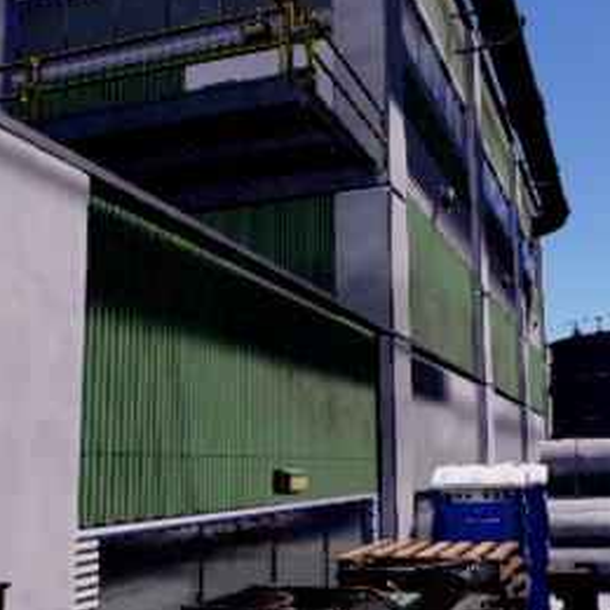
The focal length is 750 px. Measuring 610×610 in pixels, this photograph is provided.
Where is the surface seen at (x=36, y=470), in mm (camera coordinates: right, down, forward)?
(-1615, 1036, 4815)

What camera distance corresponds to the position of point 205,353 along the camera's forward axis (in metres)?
7.16

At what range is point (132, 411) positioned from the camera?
6093 mm

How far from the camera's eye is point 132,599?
19.8 ft

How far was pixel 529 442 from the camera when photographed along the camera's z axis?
26.1m

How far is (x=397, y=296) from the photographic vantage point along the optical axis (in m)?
12.3

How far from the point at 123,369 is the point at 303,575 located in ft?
13.8

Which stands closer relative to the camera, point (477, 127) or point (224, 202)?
point (224, 202)

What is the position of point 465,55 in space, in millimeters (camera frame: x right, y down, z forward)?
(4573, -6876, 21033)

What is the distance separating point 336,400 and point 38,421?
5.57 m

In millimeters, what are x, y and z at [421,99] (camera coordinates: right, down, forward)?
(2498, -4214, 15781)

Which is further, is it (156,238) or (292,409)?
(292,409)

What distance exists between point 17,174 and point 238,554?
14.2ft

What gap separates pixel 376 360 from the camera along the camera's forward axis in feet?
38.4

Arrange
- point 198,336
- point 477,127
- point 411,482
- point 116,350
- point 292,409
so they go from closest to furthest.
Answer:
point 116,350
point 198,336
point 292,409
point 411,482
point 477,127

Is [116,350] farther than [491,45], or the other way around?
[491,45]

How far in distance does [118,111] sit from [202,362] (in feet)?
16.8

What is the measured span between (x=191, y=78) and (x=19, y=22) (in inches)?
182

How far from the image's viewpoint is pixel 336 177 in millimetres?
12724

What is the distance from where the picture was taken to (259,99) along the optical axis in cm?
998

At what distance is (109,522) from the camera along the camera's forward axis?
18.7 feet

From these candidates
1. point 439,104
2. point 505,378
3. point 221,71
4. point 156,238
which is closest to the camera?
point 156,238

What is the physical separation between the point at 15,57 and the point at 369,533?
12.2m
